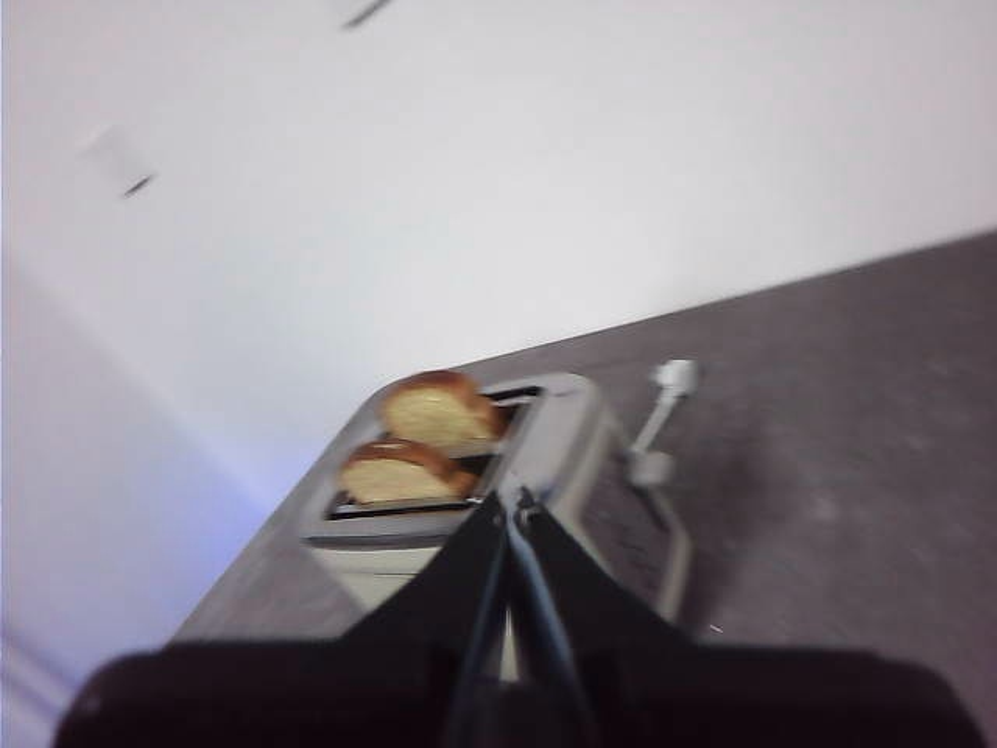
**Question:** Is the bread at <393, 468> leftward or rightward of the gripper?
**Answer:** left

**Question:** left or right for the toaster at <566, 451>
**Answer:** right

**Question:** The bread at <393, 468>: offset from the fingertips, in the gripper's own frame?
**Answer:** 3.0 inches to the left, 6.1 inches down, 11.7 inches forward

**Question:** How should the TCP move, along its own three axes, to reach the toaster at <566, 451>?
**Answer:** 1.4 inches to the right, 5.3 inches down, 10.9 inches forward

